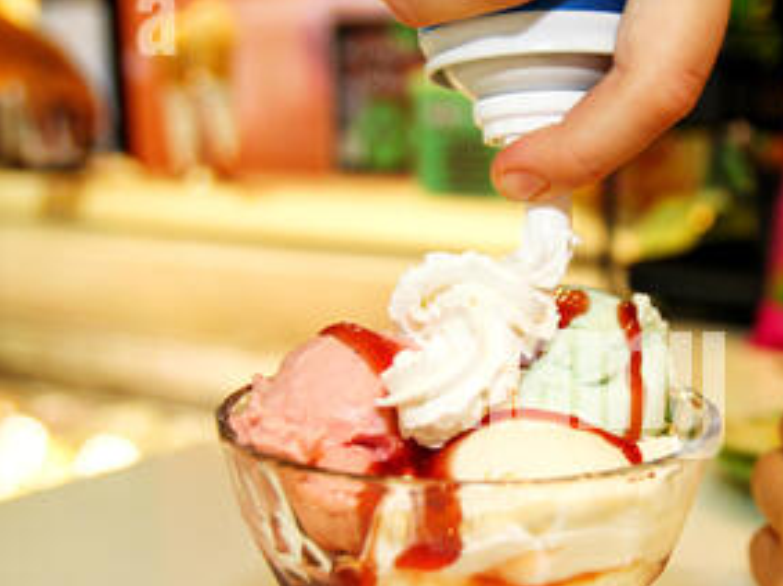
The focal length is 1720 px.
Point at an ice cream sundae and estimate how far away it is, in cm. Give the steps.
Position in the image: (471, 465)
Opposite edges: (278, 570), (665, 360)
Span in the image = √((665 - 278)² + (570 - 360)²) = 440 px
Physical span ≈ 10.4 cm
Distance from the camera = focal length × physical span / span in the image = 1720 × 10.4 / 440 = 40.7 cm
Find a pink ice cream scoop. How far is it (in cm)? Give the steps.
Position in the image: (327, 427)
Opposite edges: (325, 545), (330, 327)
Span in the image = √((330 - 325)² + (545 - 327)²) = 218 px
Physical span ≈ 5.3 cm
Distance from the camera = focal length × physical span / span in the image = 1720 × 5.3 / 218 = 41.8 cm
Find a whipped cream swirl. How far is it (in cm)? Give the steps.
Position in the image: (474, 327)
Opposite edges: (402, 432), (565, 205)
Span in the image = √((565 - 402)² + (432 - 205)²) = 279 px
Physical span ≈ 6.8 cm
Distance from the camera = focal length × physical span / span in the image = 1720 × 6.8 / 279 = 41.9 cm
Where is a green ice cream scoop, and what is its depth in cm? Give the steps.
Position in the image: (604, 363)
Opposite edges: (560, 291), (659, 432)
Span in the image = √((659 - 560)² + (432 - 291)²) = 172 px
Physical span ≈ 4.4 cm
Distance from the camera = focal length × physical span / span in the image = 1720 × 4.4 / 172 = 44.0 cm
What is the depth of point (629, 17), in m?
0.424
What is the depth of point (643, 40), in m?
0.420
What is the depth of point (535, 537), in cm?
38.3
